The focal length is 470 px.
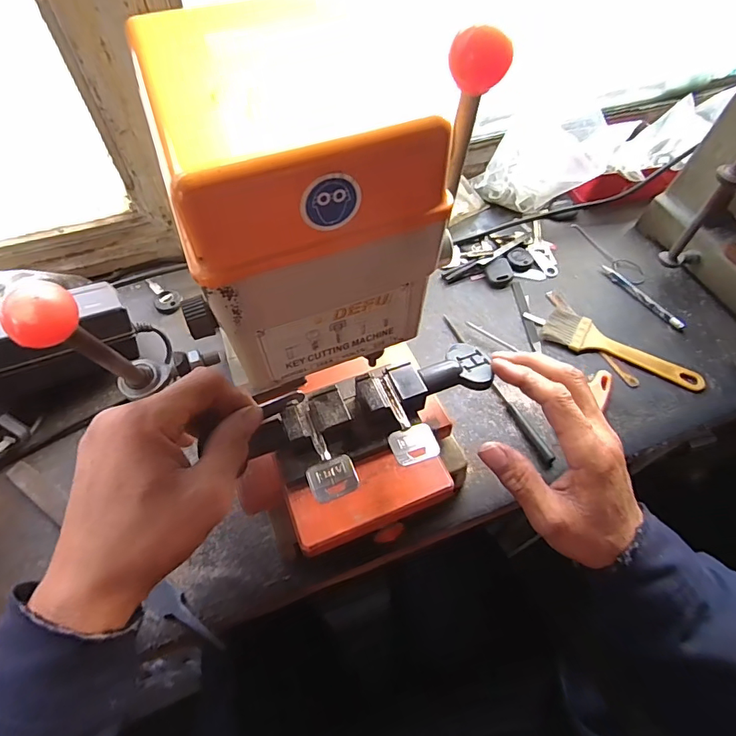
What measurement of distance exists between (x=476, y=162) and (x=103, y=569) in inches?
22.13

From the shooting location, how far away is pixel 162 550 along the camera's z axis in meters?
0.23

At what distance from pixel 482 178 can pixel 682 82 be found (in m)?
0.29

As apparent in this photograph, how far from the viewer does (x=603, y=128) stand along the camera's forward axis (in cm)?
50.1

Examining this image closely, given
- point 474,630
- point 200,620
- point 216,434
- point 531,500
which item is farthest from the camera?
point 474,630

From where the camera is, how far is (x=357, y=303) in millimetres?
233

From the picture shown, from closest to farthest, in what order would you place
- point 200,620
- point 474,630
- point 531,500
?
1. point 531,500
2. point 200,620
3. point 474,630

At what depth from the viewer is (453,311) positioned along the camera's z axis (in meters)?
0.49

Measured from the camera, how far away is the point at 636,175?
1.717 ft

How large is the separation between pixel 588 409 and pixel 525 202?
323 mm

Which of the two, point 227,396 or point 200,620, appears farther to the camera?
point 200,620

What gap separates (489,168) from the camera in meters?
0.55

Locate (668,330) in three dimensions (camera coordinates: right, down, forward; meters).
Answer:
(0.294, -0.037, 0.460)

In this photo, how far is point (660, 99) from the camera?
59.1cm

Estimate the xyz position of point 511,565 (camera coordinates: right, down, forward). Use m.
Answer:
(0.162, 0.224, 0.544)

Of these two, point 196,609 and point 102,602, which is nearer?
point 102,602

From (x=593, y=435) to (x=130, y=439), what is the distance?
264mm

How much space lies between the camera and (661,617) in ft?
0.96

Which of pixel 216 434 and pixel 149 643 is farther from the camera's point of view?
pixel 149 643

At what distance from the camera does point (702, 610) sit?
0.29 m

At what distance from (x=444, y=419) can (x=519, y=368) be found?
2.80 inches

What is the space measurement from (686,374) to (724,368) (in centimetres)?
3.9

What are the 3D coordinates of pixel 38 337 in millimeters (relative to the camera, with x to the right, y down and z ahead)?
(-128, -12, 183)
